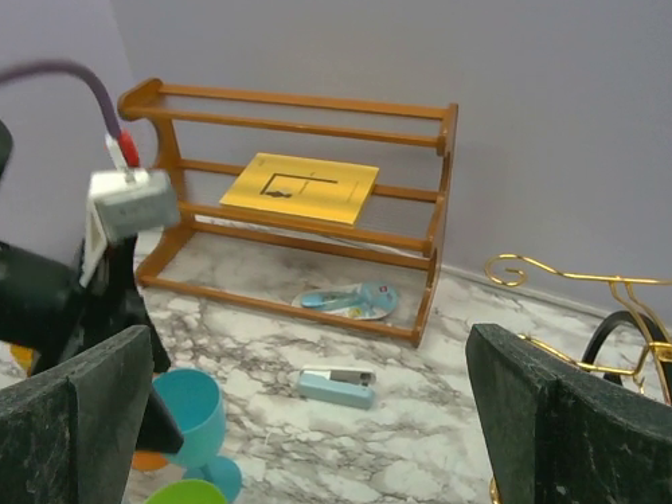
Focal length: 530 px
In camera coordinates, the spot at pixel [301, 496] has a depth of 24 in.
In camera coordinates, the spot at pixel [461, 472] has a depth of 24 in.
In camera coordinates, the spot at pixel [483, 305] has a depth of 33 in.
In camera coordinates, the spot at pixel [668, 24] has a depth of 24 in.
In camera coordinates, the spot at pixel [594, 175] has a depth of 29 in.
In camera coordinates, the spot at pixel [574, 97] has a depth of 27 in.
